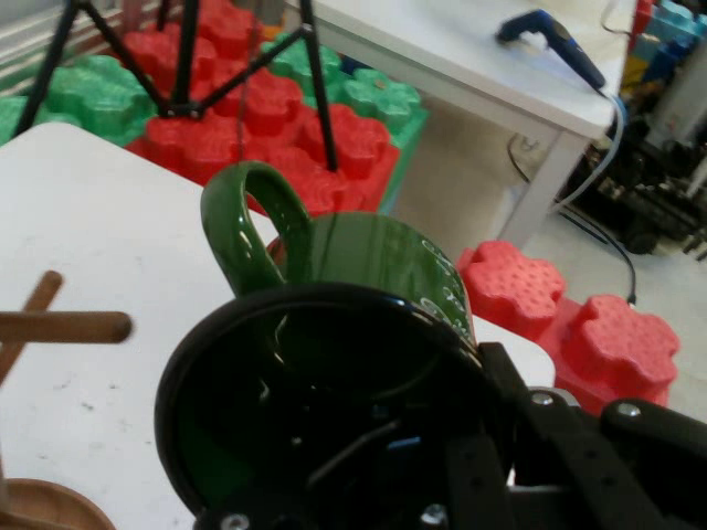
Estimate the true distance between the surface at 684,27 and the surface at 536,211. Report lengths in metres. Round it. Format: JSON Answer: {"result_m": 1.17}
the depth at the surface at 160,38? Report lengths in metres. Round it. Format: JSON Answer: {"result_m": 1.06}
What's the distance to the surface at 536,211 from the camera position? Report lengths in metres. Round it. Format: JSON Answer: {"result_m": 1.25}
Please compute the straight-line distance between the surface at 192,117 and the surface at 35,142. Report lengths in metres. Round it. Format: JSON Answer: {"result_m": 0.24}
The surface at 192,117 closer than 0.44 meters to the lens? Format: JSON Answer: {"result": false}
